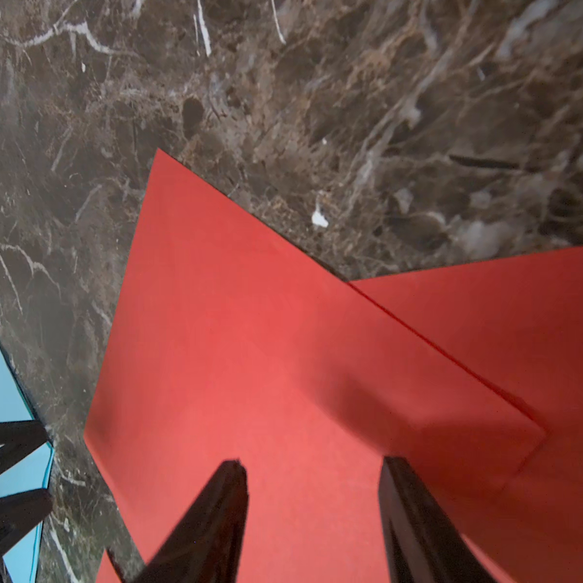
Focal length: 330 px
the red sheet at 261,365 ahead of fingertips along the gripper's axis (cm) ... 4.1
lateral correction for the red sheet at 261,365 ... left
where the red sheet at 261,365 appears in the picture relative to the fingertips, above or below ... above
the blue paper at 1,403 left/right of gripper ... left
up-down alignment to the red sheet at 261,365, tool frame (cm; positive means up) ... +0.4
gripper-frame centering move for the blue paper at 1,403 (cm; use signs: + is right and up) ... [-30.8, -14.9]
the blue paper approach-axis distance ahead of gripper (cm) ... 17.5
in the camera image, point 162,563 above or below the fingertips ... below
